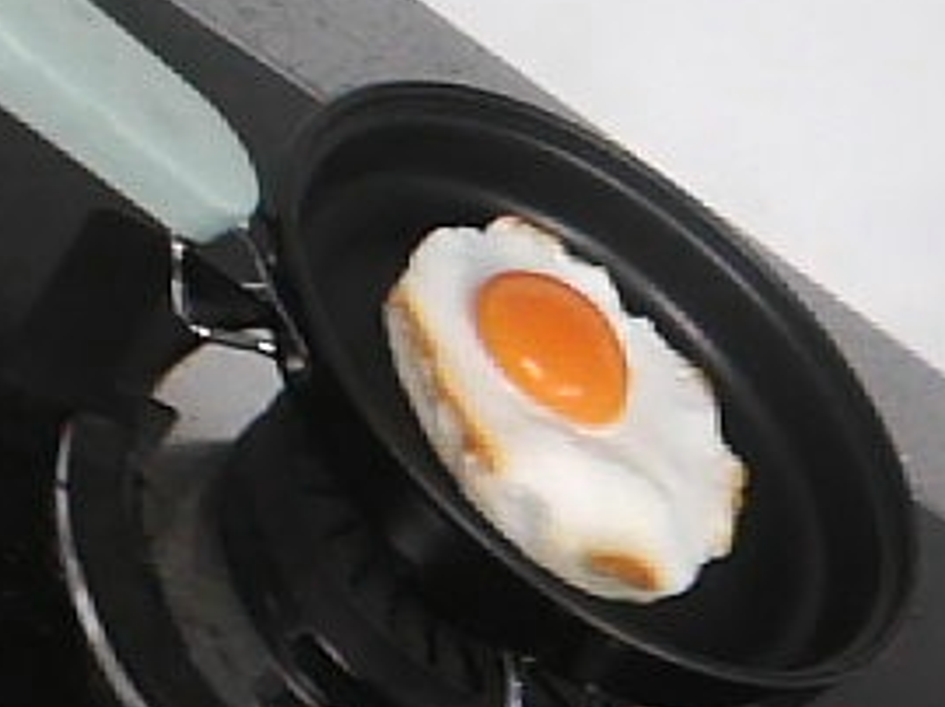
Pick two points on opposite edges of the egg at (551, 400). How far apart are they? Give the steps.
Physical span: about 9.2 cm
Endpoints: (412, 257), (707, 562)
Apparent span = sqrt((707 - 412)^2 + (562 - 257)^2) = 424 px
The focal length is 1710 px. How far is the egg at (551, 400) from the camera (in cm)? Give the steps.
Depth = focal length * physical span / apparent span = 1710 * 9.2 / 424 = 37.1 cm
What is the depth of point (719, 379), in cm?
43.6
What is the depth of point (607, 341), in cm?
38.2
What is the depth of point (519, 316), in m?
0.375
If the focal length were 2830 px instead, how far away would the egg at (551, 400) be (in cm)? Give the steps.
Depth = focal length * physical span / apparent span = 2830 * 9.2 / 424 = 61.4 cm
